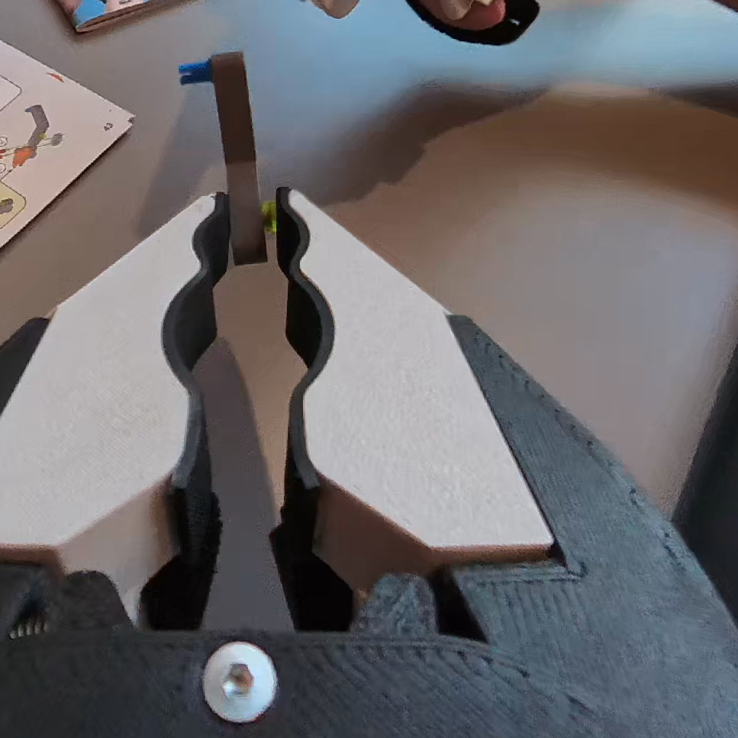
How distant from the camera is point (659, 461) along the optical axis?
224 mm

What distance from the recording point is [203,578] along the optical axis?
0.604ft

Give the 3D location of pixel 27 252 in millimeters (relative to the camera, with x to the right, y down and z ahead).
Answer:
(-126, -42, 202)

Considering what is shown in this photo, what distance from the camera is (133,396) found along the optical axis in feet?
0.260

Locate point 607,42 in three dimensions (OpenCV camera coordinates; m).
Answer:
(0.108, -0.155, 0.288)

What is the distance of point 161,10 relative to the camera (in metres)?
0.251

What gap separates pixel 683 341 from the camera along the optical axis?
0.241 metres

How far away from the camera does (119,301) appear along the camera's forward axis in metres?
0.092

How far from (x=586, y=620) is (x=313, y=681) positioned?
0.090ft

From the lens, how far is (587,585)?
0.231 feet

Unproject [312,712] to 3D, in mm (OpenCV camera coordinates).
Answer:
(-6, 26, 54)

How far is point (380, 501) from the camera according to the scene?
0.240 ft

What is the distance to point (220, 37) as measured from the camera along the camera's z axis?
251mm
